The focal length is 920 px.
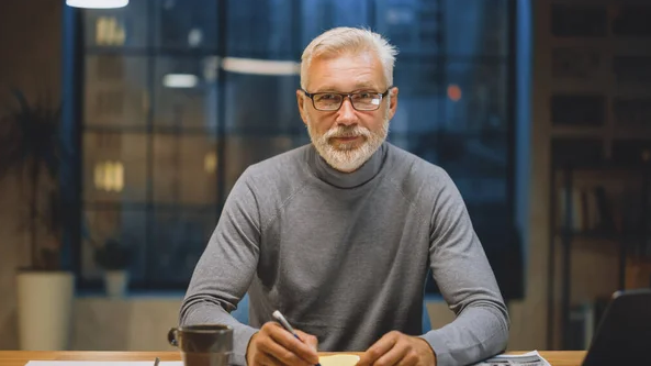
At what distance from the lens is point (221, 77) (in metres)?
5.20

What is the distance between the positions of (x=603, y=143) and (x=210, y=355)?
13.8ft

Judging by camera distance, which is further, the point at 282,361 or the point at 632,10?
the point at 632,10

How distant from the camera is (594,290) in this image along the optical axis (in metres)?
5.21

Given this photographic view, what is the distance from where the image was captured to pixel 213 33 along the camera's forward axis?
5210 mm

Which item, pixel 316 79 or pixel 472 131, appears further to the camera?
pixel 472 131

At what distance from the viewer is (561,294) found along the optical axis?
5.18m

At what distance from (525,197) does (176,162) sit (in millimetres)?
1992

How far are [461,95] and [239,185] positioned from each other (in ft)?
10.8

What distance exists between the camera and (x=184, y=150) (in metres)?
5.24

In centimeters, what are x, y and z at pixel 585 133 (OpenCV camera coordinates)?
(146, -28, 515)

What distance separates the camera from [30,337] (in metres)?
4.95

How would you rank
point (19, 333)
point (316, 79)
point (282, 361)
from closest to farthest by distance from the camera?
point (282, 361) → point (316, 79) → point (19, 333)

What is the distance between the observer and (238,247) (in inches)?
79.7

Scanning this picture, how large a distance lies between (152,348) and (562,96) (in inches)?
106

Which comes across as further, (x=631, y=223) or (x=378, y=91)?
(x=631, y=223)

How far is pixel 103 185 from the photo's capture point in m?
5.21

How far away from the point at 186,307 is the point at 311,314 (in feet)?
1.09

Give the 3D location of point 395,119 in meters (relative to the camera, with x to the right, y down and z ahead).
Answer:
(0.40, -0.36, 5.21)

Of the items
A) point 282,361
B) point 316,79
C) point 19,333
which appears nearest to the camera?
point 282,361

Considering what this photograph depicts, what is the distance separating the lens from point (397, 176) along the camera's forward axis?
2.18 m

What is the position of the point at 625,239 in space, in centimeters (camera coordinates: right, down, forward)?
(166, 31, 508)

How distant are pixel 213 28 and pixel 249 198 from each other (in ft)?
10.7
